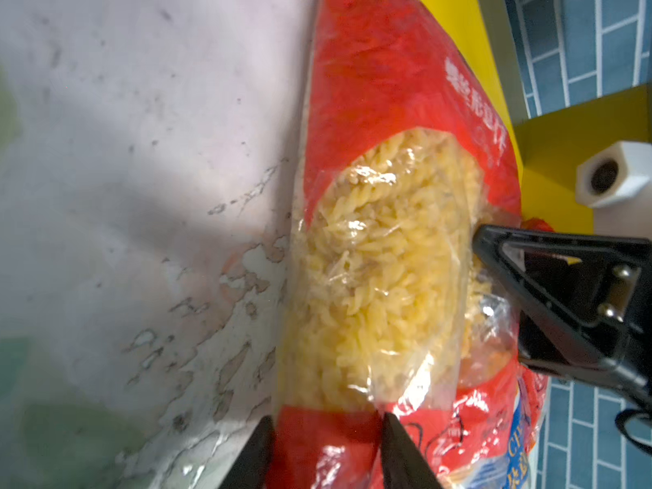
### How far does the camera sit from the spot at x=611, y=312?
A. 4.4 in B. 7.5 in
A

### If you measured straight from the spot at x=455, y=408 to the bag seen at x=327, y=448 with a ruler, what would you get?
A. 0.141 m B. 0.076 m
B

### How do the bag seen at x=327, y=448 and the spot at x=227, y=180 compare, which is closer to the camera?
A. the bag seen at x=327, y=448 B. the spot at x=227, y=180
A

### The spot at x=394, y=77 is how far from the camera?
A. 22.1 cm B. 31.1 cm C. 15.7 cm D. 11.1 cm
D

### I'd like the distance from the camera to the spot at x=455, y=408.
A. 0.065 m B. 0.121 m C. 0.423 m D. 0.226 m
B

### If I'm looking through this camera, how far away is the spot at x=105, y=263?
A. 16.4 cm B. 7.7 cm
B

